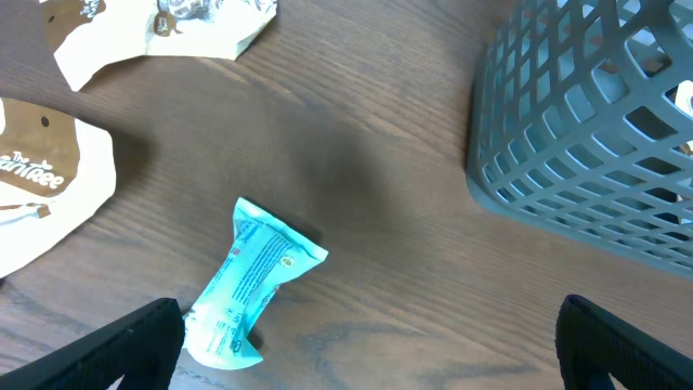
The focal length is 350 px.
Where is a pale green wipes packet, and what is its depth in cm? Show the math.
Pixel: (273, 254)
Edge pixels: (199, 361), (284, 224)
Size in pixels = √((284 − 199)² + (361 − 224)²) = 161 px
Physical size ≈ 11.2 cm
Depth = focal length × physical size ÷ size in pixels = 350 × 11.2 ÷ 161 = 24.3 cm
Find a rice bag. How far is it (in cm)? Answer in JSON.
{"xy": [102, 31], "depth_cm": 29.6}
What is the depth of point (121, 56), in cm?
30.4
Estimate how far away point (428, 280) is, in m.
0.325
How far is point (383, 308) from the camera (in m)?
0.305
